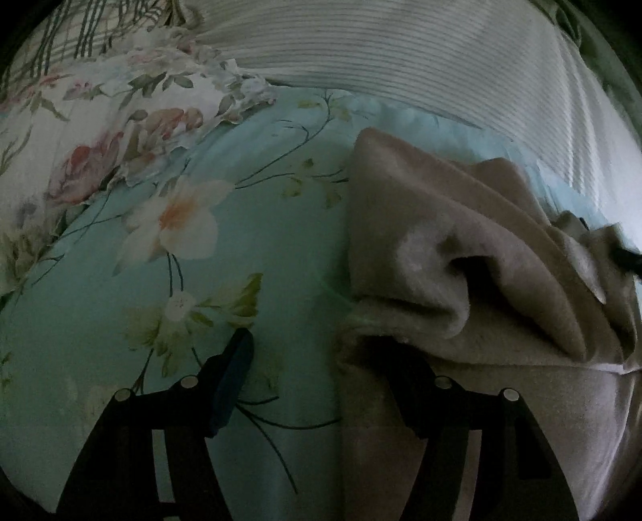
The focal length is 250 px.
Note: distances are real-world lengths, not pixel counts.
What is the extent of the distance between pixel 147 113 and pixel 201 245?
0.195m

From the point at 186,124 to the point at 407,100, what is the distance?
0.952 ft

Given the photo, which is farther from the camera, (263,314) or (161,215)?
(161,215)

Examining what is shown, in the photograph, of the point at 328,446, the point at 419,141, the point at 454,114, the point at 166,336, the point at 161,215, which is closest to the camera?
the point at 328,446

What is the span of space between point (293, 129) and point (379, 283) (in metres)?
0.199

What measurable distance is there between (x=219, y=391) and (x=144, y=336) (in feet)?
0.232

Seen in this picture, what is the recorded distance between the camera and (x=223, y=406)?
0.073 m

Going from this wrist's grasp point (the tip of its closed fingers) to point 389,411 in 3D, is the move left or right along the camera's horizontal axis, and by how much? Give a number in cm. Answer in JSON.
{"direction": "right", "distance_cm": 3.1}

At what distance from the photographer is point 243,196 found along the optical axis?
173mm

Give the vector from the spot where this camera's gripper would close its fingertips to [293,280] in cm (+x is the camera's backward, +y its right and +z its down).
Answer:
(-0.7, -1.3, -2.9)

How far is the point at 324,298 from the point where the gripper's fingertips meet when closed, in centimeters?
2.0

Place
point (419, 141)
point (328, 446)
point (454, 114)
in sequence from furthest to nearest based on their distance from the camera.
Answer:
point (454, 114), point (419, 141), point (328, 446)

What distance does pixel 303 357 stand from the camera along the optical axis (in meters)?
0.113

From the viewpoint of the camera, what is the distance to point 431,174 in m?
0.146

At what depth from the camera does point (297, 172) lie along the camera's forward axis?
188 mm

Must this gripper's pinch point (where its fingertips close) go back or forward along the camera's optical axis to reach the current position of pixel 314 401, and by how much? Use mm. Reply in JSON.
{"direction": "back", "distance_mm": 30}

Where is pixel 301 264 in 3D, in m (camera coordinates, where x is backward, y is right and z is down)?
(-0.143, -0.009, -0.003)

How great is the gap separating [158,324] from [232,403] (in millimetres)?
68

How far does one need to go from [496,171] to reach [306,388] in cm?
23.4

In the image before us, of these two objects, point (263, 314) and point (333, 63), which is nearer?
point (263, 314)

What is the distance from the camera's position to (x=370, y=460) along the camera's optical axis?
7.9cm

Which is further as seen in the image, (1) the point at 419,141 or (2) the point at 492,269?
(1) the point at 419,141

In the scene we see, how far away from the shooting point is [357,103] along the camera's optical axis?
0.261 meters

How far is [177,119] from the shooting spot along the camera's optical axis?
211 mm

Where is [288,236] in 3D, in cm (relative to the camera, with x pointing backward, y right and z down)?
(-15.4, -1.8, -2.1)

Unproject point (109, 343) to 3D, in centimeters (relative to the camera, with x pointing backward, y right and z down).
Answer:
(-10.2, -12.0, 4.3)

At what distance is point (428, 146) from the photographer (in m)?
0.224
